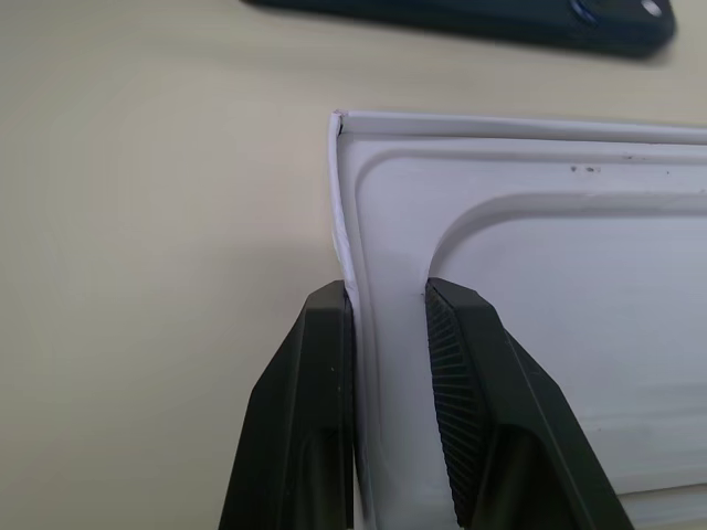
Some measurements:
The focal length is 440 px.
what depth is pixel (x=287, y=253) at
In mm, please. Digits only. 101
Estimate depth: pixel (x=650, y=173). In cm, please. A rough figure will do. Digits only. 13
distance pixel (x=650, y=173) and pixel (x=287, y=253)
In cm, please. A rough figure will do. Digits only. 11
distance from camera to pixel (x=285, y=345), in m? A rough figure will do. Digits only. 0.07
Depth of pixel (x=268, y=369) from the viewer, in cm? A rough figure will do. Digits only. 7
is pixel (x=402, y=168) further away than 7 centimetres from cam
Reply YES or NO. YES
